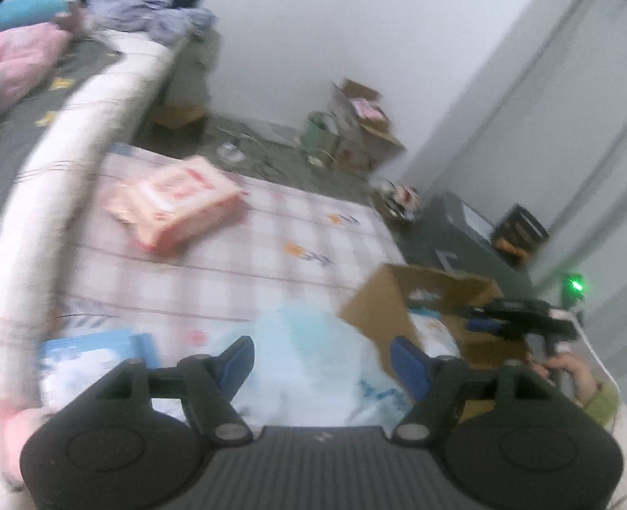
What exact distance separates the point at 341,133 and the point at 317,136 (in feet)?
0.458

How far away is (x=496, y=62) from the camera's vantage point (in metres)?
1.103

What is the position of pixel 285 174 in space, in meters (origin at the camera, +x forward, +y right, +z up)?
(1.482, -0.139, 0.398)

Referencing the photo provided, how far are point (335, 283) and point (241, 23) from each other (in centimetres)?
158.2

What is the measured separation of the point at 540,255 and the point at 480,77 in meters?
0.911

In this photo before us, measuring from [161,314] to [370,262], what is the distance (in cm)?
35.2

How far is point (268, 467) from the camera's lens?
0.153ft

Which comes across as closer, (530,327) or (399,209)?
(530,327)

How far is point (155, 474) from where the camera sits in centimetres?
4.0

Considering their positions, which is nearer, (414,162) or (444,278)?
(444,278)

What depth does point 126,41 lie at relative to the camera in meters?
0.747

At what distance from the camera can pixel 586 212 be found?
0.921 m

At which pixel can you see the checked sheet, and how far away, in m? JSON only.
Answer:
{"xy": [254, 236], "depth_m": 0.452}

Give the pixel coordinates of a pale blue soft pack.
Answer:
(303, 360)

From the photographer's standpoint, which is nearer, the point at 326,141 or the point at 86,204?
the point at 86,204

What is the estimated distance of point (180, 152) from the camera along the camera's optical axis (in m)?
1.195

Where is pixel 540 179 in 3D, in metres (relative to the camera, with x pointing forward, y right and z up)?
(1.123, 1.061, 0.370)

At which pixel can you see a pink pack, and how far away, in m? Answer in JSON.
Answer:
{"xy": [175, 201], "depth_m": 0.357}

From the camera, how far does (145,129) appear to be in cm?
106.2

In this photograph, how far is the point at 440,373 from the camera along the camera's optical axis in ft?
0.275
